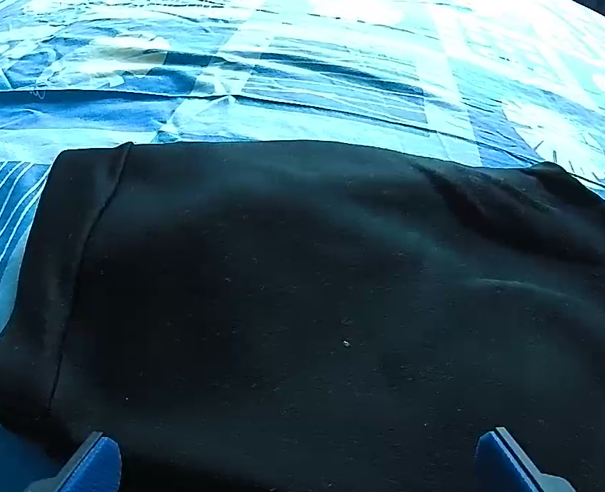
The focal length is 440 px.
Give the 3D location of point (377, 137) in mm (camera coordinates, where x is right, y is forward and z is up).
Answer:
(51, 296, 76)

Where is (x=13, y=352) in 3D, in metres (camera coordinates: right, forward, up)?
(-0.110, 0.136, -0.036)

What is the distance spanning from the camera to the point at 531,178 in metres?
0.267

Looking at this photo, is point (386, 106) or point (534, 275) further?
point (386, 106)

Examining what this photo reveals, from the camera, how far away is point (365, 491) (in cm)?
12.2

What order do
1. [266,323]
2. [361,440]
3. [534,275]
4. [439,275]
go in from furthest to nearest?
[534,275], [439,275], [266,323], [361,440]

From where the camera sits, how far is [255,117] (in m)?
0.296

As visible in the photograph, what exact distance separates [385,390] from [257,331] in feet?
0.166

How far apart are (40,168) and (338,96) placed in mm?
223

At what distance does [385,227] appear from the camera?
7.65 inches

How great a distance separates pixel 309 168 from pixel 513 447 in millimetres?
157

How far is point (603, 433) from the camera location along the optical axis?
0.145m

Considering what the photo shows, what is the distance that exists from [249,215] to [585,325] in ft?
0.563

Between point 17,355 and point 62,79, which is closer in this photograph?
point 17,355

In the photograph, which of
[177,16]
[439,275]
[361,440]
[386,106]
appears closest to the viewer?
[361,440]

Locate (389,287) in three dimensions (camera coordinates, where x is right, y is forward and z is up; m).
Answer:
(0.035, 0.175, -0.016)

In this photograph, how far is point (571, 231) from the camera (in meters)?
0.235

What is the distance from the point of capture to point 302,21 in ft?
1.489

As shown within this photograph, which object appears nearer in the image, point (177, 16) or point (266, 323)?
point (266, 323)

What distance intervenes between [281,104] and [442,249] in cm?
17.6

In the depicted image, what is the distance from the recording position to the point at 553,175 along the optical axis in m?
0.266

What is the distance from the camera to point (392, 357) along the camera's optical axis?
155 mm

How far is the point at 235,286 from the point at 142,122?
0.184m
